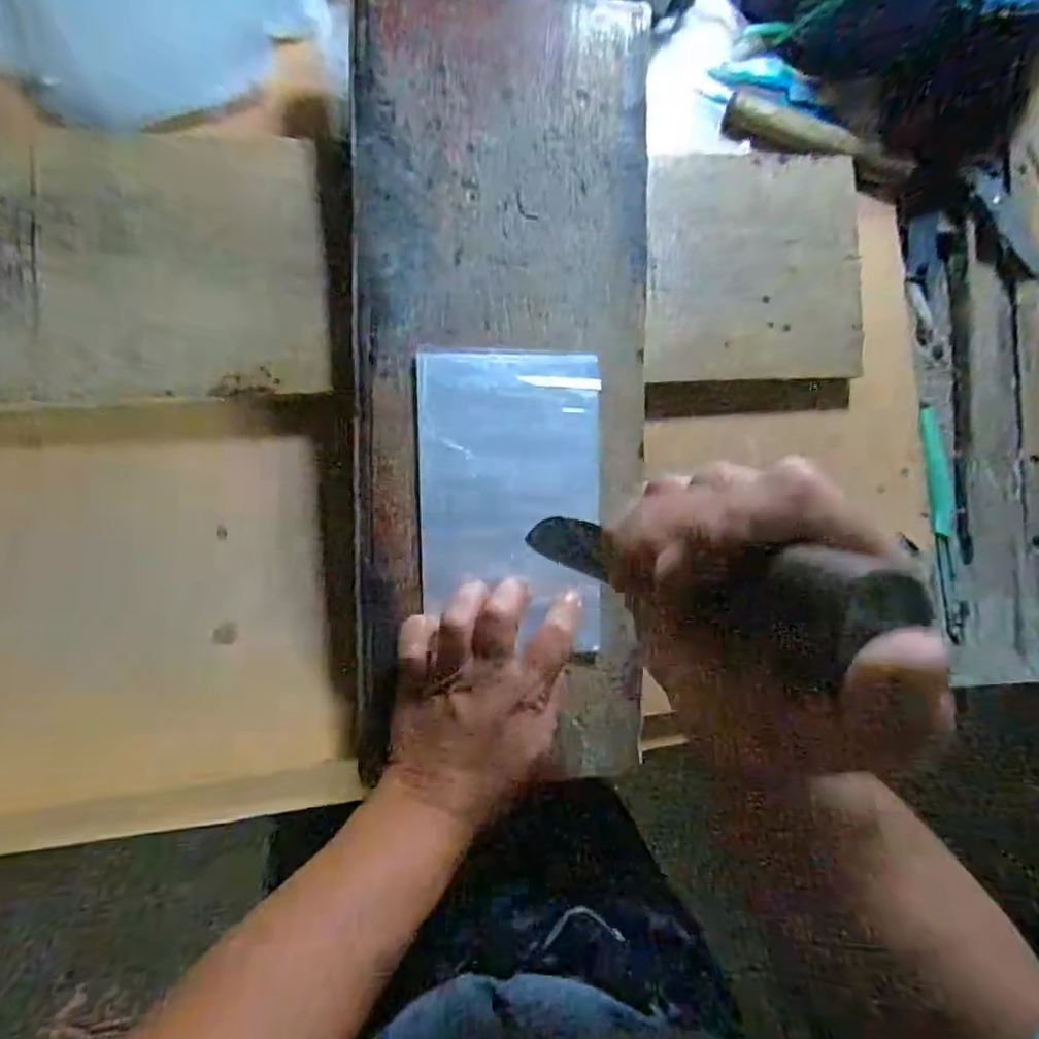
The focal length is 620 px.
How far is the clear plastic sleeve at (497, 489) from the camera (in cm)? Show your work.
Endpoints: (584, 352), (584, 655)
True size ≈ 18.5 cm
Size in pixels = 655 - 352 = 303 px
Depth = focal length · true size / size in pixels = 620 · 18.5 / 303 = 37.9 cm
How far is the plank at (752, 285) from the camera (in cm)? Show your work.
Endpoints: (752, 152), (752, 412)
True size ≈ 18.6 cm
Size in pixels = 412 - 152 = 260 px
Depth = focal length · true size / size in pixels = 620 · 18.6 / 260 = 44.4 cm
